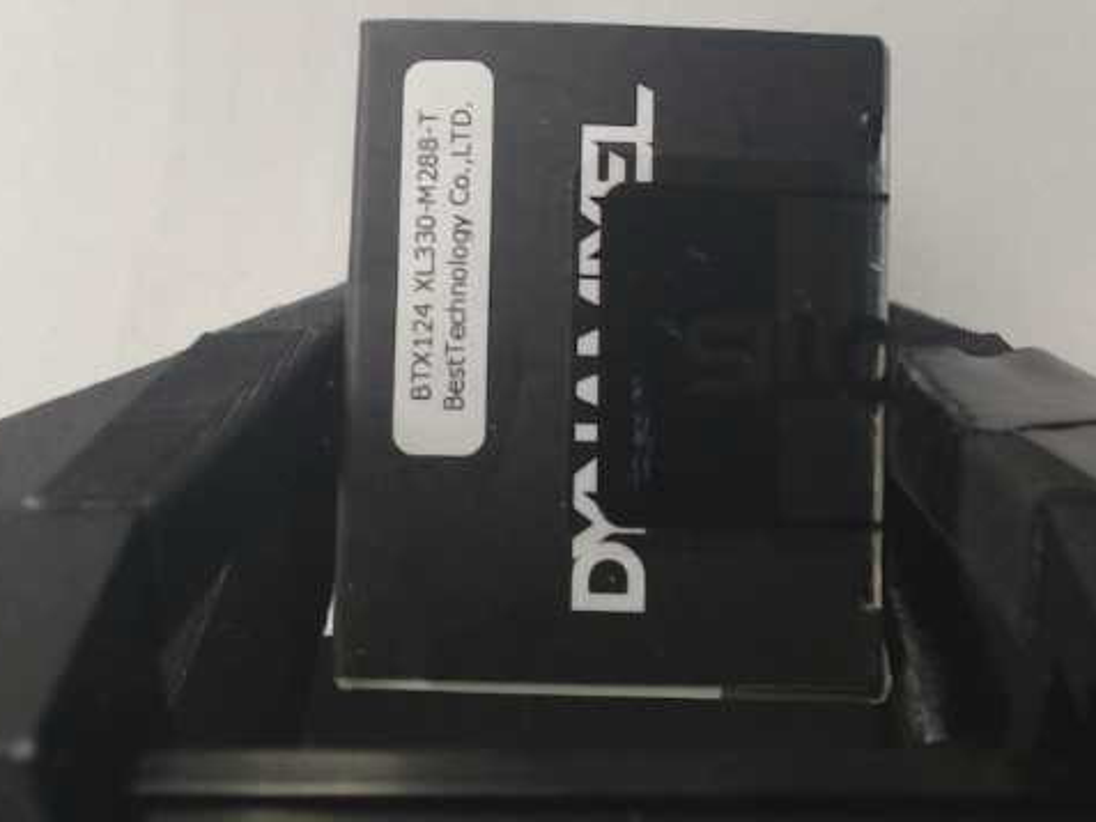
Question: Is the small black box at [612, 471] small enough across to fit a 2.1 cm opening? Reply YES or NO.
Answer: NO.

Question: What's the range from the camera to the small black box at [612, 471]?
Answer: Around 12.8 cm.

